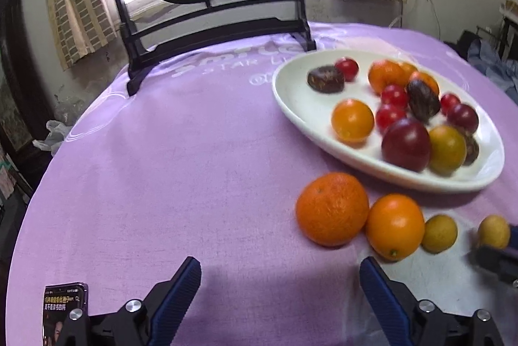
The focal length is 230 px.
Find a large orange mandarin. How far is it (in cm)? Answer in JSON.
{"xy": [332, 206], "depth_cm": 11.8}
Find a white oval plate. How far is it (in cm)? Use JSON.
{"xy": [308, 108], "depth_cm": 21.0}
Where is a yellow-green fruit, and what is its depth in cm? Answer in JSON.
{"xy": [440, 236], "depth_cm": 11.4}
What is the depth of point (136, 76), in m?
0.33
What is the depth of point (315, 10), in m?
0.74
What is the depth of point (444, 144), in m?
0.13
